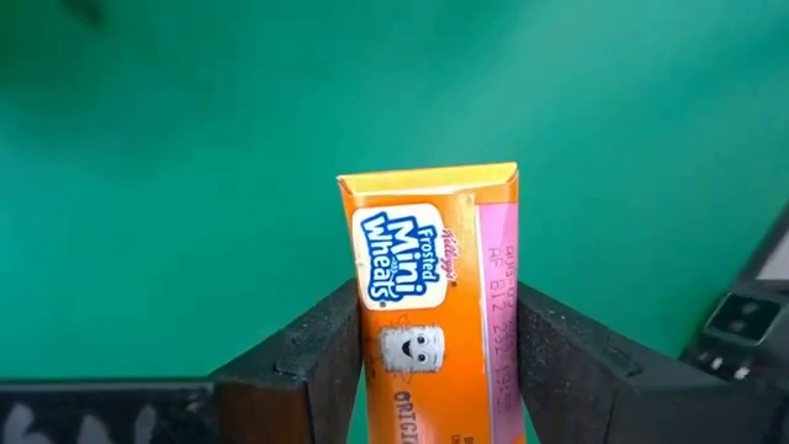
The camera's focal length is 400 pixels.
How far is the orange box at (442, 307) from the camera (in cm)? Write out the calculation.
Real size ~ 3.3 cm
Edge pixels: (363, 313), (514, 302)
Apparent size = sqrt((514 - 363)**2 + (313 - 302)**2) = 151 px
Distance = focal length * real size / apparent size = 400 * 3.3 / 151 = 8.7 cm
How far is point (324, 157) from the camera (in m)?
0.301
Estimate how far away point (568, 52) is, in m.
0.331
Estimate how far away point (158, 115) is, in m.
0.285
